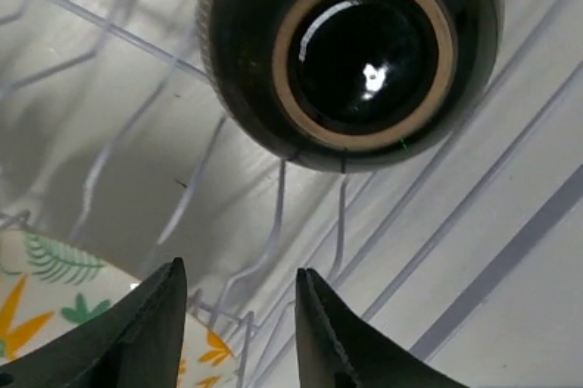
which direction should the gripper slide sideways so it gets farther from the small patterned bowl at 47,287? right
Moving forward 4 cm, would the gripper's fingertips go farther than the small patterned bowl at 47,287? yes
